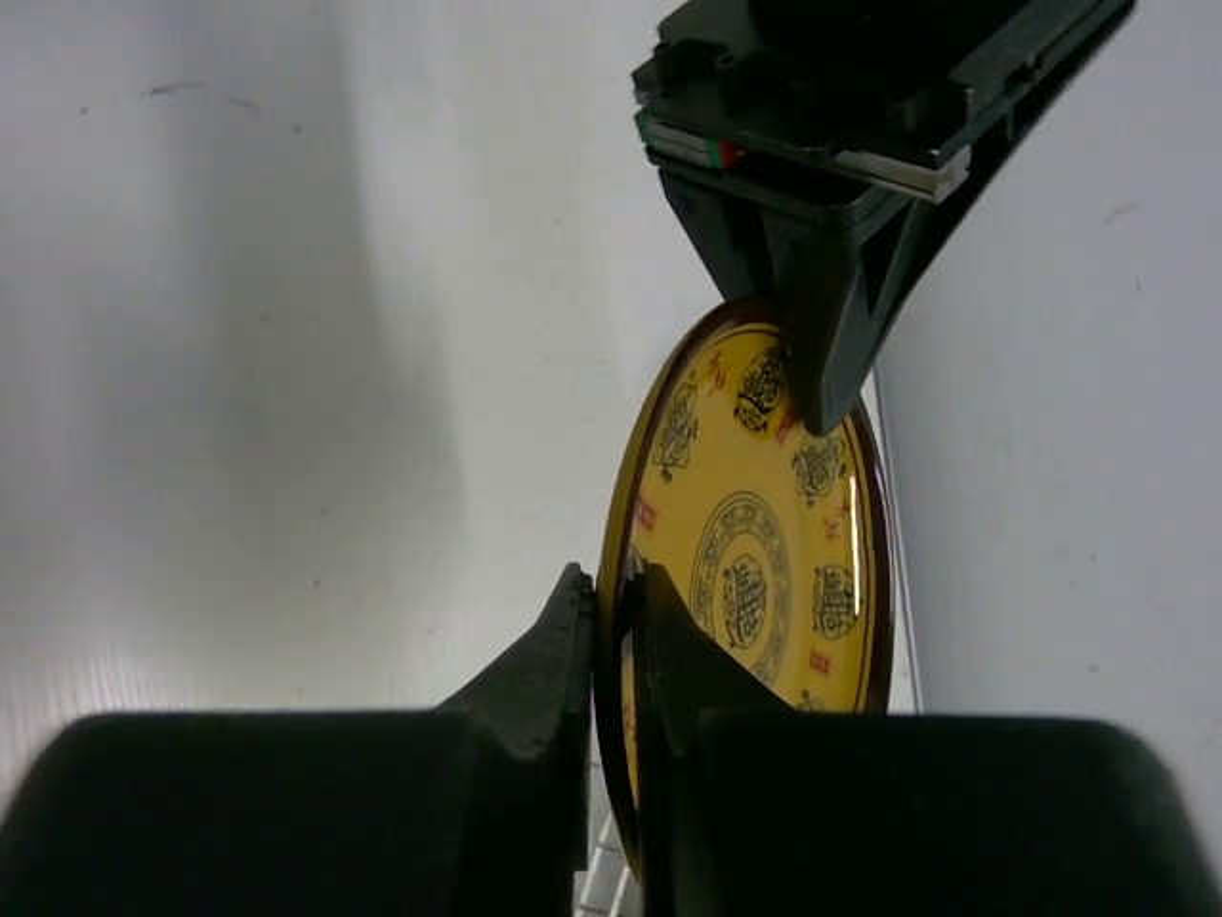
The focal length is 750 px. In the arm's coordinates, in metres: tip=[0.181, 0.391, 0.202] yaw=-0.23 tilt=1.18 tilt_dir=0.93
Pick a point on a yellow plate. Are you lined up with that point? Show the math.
Yellow plate: pixel (757, 511)
Spot straight below the gripper: (252, 589)
Error right in the picture ≈ 0.052 m
Error up in the picture ≈ 0.018 m
Picture right, in the arm's axes = (cos(yaw), sin(yaw)) = (cos(-0.23), sin(-0.23)) = (0.974, -0.228)
Picture up, in the arm's axes = (-sin(yaw), cos(yaw)) = (0.228, 0.974)
Move = error right · picture right + error up · picture up = 0.052 · (0.974, -0.228) + 0.018 · (0.228, 0.974) = (0.055, 0.006) m
Goal = tip + move = (0.181, 0.391) + (0.055, 0.006) = (0.236, 0.397) m
Distance to move = √(0.055² + 0.006²) = 0.055 m
Lined up (within 0.02 m)? 0.055 ≥ 0.02, so no
